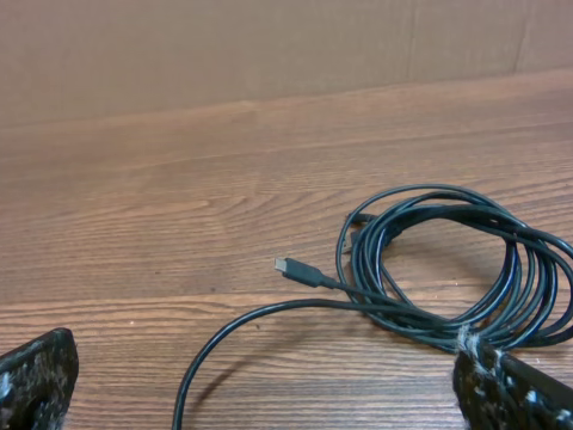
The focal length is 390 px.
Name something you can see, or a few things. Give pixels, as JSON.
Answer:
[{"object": "cables", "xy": [474, 269]}]

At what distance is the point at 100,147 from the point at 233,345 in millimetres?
381

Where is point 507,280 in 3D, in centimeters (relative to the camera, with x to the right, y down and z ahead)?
(13.4, 4.0, 23.9)

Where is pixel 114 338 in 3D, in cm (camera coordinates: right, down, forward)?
(-12.2, 8.7, 26.8)

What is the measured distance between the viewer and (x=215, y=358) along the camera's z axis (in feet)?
0.813

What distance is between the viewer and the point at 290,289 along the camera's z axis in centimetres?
28.7

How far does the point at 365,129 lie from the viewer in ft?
1.541

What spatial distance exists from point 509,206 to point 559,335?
0.459 ft

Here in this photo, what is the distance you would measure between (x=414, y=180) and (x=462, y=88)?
0.236 metres

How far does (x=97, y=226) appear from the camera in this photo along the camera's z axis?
375 mm

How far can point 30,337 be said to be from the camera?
0.904ft

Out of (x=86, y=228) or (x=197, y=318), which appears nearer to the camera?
(x=197, y=318)

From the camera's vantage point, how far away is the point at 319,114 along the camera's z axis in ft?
1.699

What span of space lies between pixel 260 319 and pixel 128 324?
3.85 inches

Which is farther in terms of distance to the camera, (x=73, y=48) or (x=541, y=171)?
(x=73, y=48)

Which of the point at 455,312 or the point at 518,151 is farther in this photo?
the point at 518,151

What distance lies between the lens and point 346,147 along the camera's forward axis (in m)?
0.441

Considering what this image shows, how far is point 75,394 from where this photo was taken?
0.778 feet
